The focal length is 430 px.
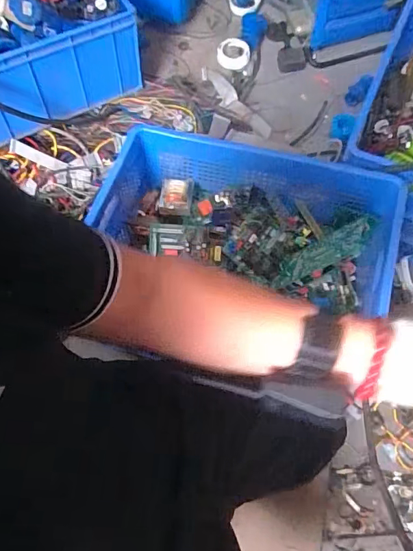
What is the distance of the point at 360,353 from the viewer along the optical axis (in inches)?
14.03

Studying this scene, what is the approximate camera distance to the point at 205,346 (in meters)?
0.383

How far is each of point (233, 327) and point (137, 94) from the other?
113.6 cm

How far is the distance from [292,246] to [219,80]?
73.3 centimetres

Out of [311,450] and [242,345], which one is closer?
[242,345]

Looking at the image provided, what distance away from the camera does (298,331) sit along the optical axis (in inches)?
14.46

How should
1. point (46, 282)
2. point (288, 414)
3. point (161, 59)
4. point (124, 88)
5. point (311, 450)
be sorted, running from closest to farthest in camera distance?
point (288, 414)
point (46, 282)
point (311, 450)
point (124, 88)
point (161, 59)

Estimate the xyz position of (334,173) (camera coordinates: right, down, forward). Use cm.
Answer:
(28.0, -21.6, 95.7)

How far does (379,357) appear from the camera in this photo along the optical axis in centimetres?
34.7

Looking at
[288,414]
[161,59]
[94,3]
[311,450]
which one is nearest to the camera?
[288,414]

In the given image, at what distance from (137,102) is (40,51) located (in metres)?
0.296

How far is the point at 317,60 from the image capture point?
1.519 metres

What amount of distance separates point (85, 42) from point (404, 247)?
3.242 ft

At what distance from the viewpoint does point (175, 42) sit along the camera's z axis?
1.492 metres

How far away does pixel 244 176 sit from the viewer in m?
1.041

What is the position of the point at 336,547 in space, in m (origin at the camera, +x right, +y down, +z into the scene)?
(0.310, 0.646, 0.951)

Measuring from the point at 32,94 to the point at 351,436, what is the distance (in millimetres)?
1219

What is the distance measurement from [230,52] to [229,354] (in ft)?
4.422

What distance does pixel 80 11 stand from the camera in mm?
1233

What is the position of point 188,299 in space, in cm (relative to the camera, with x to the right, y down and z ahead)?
(-1.6, 2.3, 37.8)

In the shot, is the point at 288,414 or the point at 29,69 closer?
the point at 288,414

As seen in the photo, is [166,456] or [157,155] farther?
[157,155]

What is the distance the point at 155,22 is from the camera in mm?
1526
